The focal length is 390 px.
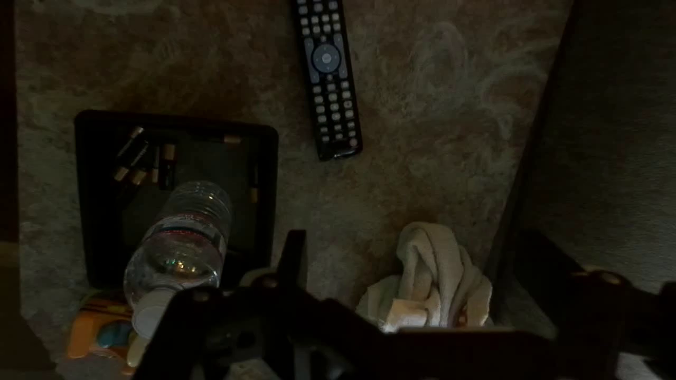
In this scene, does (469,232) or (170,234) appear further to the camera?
(469,232)

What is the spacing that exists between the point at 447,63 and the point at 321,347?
1.295ft

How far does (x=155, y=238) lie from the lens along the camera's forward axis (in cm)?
25.6

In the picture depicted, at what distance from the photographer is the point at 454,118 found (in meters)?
0.44

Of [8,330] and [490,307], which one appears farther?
[8,330]

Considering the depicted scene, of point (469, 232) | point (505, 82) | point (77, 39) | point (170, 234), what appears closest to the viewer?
point (170, 234)

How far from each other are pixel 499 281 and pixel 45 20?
0.55 metres

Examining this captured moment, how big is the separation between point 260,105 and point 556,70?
0.33 m

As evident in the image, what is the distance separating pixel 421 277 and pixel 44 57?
1.394 ft

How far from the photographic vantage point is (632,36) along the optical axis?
1.179 ft

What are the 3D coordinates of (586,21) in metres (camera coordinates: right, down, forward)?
(0.255, -0.178, 0.403)

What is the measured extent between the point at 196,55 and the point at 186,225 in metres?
0.19

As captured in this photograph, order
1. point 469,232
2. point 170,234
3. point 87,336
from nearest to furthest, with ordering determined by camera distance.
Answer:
1. point 170,234
2. point 87,336
3. point 469,232

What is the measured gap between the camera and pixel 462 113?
1.438ft

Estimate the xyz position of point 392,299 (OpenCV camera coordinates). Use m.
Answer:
(0.058, 0.119, 0.431)

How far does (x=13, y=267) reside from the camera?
82.5 cm

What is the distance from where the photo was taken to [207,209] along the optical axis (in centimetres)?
33.0

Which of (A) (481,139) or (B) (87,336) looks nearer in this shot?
(B) (87,336)

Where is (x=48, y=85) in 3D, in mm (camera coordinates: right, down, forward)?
(-269, -99, 358)

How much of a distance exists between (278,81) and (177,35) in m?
0.10

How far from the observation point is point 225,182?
0.41 meters

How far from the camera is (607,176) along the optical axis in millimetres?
378

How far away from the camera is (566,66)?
1.383 ft
